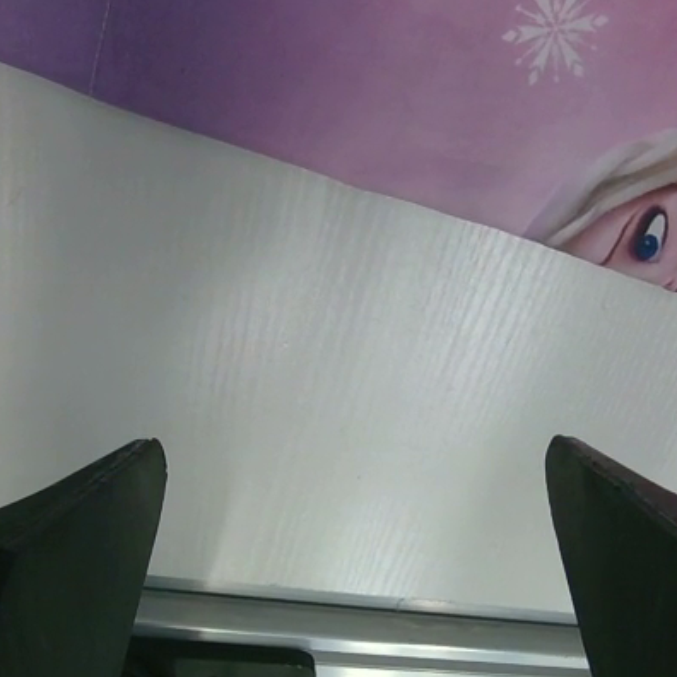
With respect to the gripper tips, the lateral displacement of the white snowflake is 2.5 in right.
The forward distance from the fingertips along the tool axis to the white snowflake is 5.6 in.
